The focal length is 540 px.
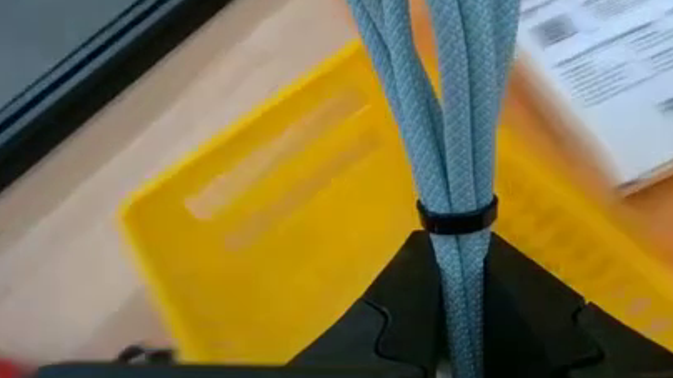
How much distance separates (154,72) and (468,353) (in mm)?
242

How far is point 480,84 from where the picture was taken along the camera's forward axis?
7.6 centimetres

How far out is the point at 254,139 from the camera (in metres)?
0.193

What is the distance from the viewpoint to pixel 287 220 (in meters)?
0.218

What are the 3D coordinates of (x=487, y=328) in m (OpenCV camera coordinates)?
(0.024, 0.022, 0.083)

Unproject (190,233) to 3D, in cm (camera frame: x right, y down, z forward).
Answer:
(-5.1, 1.6, 19.8)

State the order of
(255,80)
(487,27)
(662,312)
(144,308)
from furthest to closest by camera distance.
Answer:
1. (255,80)
2. (144,308)
3. (662,312)
4. (487,27)

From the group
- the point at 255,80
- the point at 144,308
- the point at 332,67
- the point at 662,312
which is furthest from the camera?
the point at 255,80

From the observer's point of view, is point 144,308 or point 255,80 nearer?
point 144,308

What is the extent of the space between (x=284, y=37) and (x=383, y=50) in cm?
20.3

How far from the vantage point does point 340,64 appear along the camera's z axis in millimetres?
190

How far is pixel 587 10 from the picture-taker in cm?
22.3

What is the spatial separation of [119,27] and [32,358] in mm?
159

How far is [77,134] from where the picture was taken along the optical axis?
27.3cm

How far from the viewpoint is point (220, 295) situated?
200 millimetres

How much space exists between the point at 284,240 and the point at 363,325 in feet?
0.490

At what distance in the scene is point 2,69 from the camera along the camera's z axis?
4.042ft

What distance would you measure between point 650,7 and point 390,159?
0.131 metres

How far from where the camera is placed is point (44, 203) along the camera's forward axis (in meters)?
0.257

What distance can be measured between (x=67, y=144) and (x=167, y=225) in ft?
0.376

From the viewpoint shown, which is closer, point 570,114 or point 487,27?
point 487,27

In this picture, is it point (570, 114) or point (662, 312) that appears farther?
point (570, 114)

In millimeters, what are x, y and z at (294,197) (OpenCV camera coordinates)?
(-16, 3, 216)
